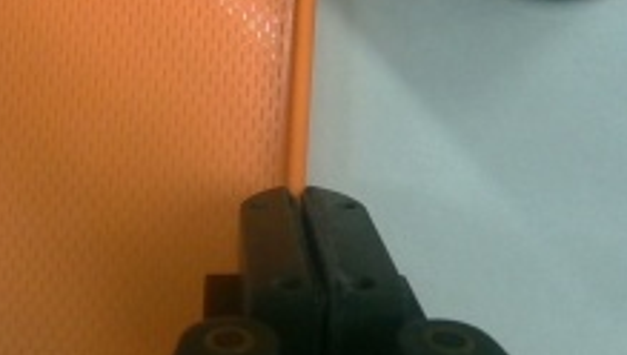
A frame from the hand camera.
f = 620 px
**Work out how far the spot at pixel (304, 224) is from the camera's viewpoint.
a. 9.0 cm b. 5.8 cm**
a

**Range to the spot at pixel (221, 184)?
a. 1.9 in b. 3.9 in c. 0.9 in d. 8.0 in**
b

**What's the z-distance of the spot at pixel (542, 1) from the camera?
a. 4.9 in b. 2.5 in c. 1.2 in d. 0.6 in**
a

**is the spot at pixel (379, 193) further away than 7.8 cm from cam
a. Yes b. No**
a

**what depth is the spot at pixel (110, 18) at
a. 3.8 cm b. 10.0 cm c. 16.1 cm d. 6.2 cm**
b

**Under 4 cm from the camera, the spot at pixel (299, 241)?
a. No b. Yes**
a

